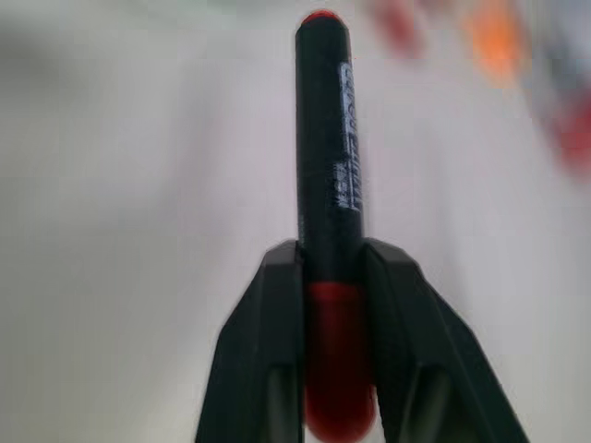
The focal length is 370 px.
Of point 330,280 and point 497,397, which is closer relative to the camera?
point 497,397

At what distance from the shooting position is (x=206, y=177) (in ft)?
0.57

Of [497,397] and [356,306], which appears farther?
[356,306]

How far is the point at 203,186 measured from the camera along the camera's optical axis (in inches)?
6.70

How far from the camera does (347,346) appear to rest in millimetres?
77

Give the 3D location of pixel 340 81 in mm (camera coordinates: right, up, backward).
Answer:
(14, 40, -105)

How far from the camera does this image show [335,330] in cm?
7.8

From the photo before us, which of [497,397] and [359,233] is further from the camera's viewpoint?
[359,233]

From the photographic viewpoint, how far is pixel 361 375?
0.08 metres

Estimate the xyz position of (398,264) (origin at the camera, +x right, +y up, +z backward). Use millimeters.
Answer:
(23, -9, -76)

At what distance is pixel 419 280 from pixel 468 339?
1.4 cm

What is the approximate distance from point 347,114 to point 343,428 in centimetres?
7.8

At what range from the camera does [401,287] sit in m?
0.07

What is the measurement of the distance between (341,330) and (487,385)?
1.14 inches

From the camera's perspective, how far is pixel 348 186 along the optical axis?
95mm

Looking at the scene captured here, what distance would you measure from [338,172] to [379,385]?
0.169 feet

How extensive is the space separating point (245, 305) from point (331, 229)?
0.03 metres

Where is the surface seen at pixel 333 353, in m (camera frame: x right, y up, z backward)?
(0.009, -0.028, -0.077)

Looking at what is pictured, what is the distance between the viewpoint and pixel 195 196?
0.548 feet

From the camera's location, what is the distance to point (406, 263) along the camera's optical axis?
7.7 cm
